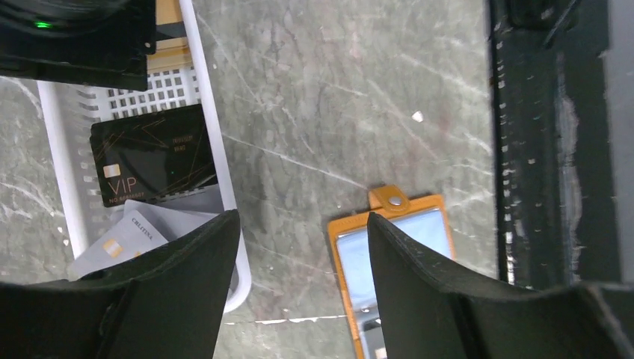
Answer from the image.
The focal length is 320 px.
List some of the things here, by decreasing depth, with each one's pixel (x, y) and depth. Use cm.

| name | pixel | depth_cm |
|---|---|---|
| orange card holder | [389, 202] | 24.9 |
| black VIP card | [149, 157] | 24.3 |
| white plastic basket | [69, 111] | 22.9 |

